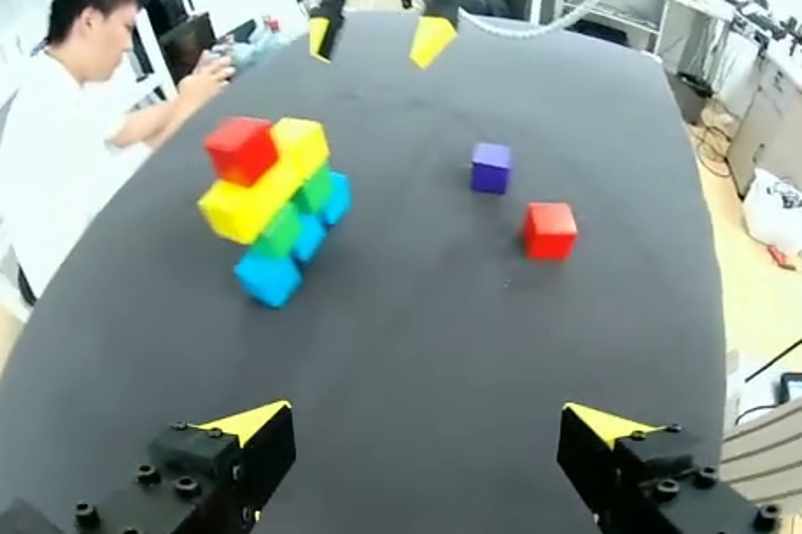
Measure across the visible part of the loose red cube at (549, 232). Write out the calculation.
True span: about 4.1 cm
Edge pixels: (549, 203), (549, 259)
Span in the image = 259 - 203 = 56 px
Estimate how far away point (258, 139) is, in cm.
18.1
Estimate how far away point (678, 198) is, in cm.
30.3
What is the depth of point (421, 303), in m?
0.25
